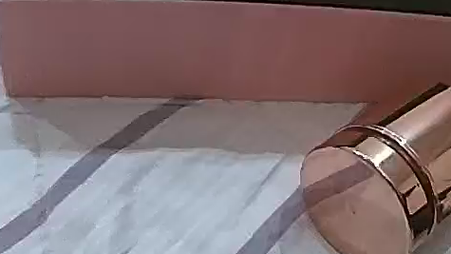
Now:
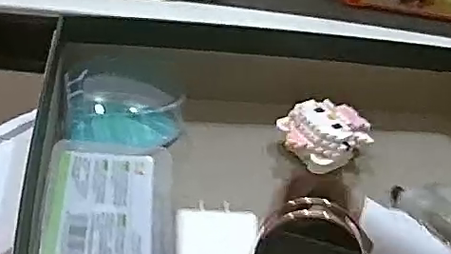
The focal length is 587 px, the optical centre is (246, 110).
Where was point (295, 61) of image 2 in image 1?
out of view
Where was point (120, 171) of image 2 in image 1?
out of view
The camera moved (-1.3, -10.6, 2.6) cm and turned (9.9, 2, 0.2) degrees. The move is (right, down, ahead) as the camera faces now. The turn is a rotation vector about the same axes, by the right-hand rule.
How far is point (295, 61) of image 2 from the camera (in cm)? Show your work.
Match in image 1: out of view, so can't triangulate
Estimated depth ≈ 36.7 cm
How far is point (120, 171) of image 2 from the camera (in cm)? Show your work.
Match in image 1: out of view, so can't triangulate
Estimated depth ≈ 26.9 cm
